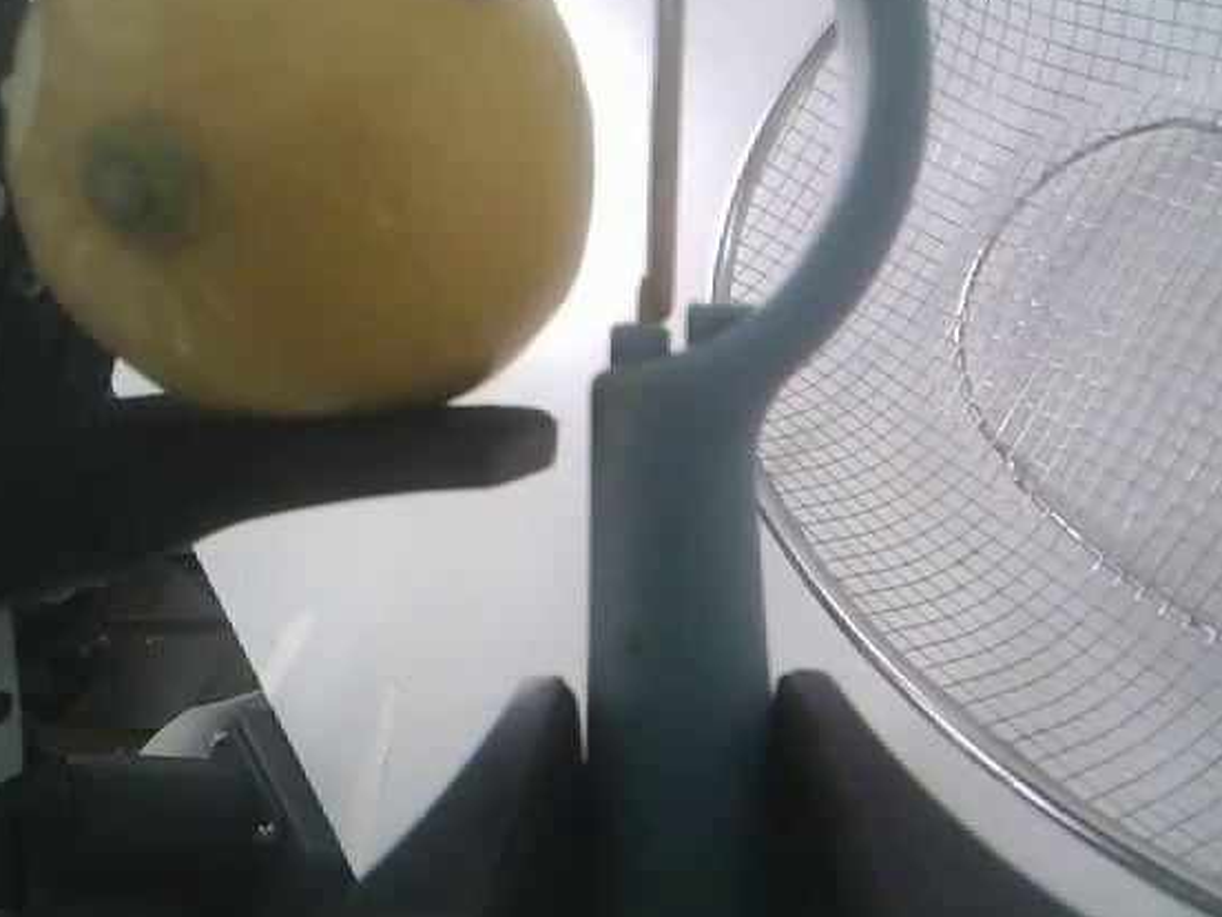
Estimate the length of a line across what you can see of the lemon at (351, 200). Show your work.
True size ~ 5.4 cm
Endpoints: (14, 200), (592, 200)
Size in the image = 592 - 14 = 578 px
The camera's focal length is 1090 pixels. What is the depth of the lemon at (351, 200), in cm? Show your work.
Distance from the camera = focal length * true size / size in the image = 1090 * 5.4 / 578 = 10.2 cm
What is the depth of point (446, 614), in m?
0.473
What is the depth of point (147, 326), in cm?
10.1
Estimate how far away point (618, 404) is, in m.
0.108
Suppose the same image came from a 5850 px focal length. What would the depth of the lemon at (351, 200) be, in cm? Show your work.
Distance from the camera = focal length * true size / size in the image = 5850 * 5.4 / 578 = 54.7 cm
